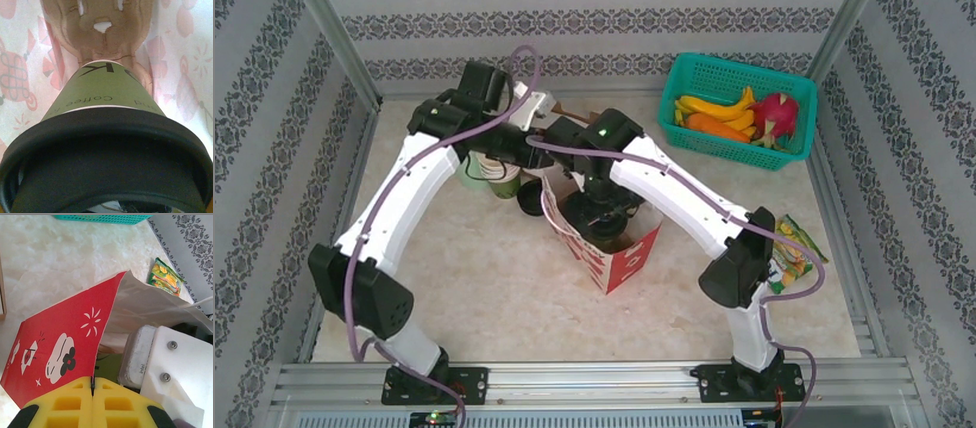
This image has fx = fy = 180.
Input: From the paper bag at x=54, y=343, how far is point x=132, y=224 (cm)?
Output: ~53.8 cm
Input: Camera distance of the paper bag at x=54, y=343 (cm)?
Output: ~15.0 cm
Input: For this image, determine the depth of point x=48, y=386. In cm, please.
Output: ~13.5 cm
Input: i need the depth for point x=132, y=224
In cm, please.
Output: ~56.0 cm
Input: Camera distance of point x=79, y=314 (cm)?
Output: ~13.1 cm
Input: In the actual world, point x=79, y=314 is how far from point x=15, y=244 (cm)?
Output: ~31.8 cm
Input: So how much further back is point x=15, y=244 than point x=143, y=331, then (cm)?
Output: ~23.6 cm
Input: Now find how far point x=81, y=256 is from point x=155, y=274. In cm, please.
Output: ~24.4 cm
